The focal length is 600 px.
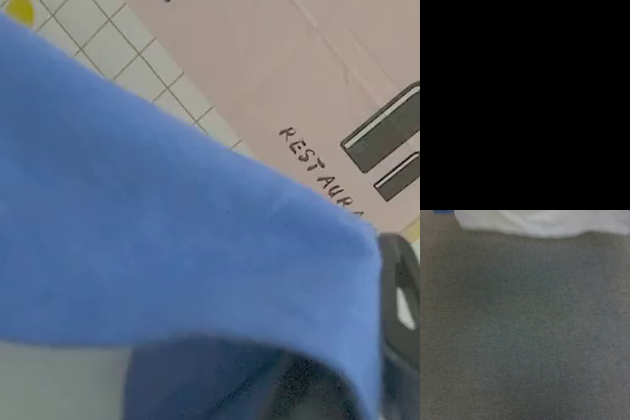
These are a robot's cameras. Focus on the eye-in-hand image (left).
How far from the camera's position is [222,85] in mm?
662

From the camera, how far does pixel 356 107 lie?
2.026ft

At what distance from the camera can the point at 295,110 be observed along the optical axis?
2.100 ft

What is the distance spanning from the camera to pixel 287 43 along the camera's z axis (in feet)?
2.059

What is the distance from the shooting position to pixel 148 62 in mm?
685

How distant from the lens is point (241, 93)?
657 mm

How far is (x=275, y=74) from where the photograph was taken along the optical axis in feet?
2.098

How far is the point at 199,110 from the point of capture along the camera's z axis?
2.216 feet

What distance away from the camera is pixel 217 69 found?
0.661m
